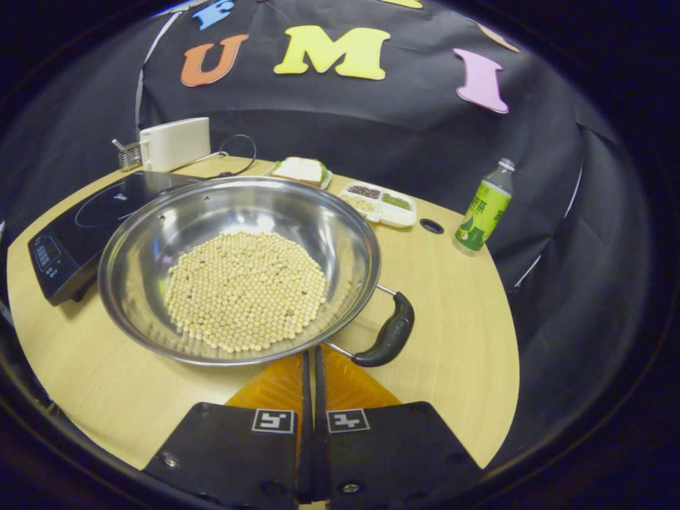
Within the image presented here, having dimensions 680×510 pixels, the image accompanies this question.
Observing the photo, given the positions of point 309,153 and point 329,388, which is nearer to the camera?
point 329,388

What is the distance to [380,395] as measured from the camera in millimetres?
87

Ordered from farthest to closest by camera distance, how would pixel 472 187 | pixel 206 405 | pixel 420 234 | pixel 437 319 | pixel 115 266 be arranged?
pixel 472 187 → pixel 420 234 → pixel 437 319 → pixel 115 266 → pixel 206 405

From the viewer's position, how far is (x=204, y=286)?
0.198 m

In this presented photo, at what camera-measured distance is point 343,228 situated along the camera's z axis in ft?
0.818

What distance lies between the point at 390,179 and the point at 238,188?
0.544 meters

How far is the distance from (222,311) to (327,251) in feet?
0.440

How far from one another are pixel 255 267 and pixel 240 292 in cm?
3.8

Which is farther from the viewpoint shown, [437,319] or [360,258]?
[437,319]

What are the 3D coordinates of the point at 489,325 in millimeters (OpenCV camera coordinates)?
(214, 107, 253)

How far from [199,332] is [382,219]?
1.171 ft

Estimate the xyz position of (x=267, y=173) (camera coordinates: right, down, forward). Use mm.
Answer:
(-169, -225, 494)

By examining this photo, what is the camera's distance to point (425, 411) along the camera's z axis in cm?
6.4

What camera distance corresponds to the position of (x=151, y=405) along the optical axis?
100 millimetres

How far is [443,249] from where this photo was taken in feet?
1.290

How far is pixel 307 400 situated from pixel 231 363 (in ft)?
0.152

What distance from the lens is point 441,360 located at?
20.3cm

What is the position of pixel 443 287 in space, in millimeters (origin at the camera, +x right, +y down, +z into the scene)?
(152, 51, 305)

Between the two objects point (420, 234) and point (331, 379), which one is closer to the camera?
point (331, 379)

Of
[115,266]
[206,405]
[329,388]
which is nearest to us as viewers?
[206,405]

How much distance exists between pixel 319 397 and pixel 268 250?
0.662 ft

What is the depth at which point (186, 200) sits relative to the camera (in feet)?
0.755

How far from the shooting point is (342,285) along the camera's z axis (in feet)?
0.720
